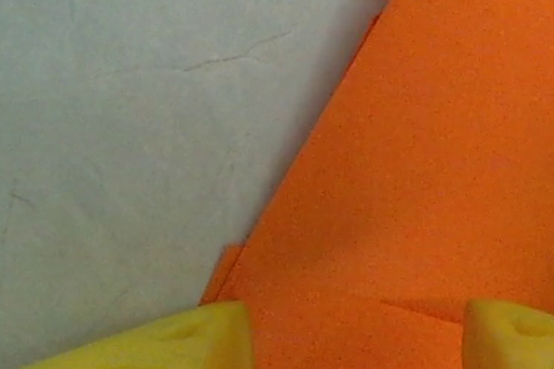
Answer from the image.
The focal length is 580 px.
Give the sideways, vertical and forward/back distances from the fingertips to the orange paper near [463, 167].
2.2 centimeters to the right; 1.2 centimeters up; 3.0 centimeters forward
